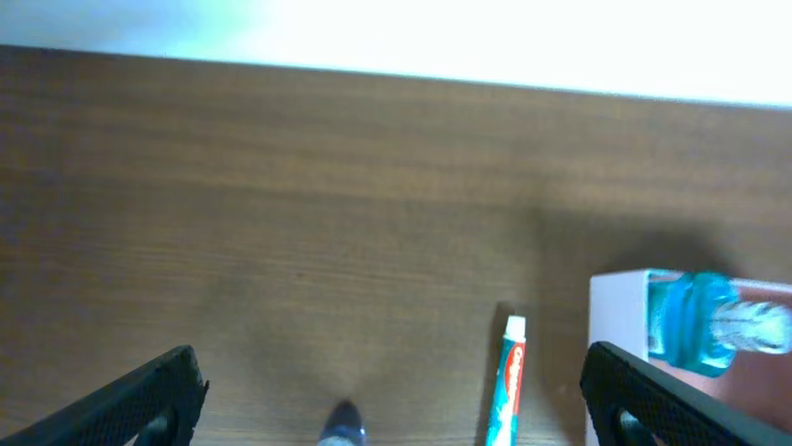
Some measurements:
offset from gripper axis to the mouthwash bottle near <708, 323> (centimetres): 22 right, then 12 down
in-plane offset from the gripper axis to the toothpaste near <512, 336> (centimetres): 11 right, then 20 down
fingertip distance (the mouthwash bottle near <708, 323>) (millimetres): 298
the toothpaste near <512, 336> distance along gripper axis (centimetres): 24
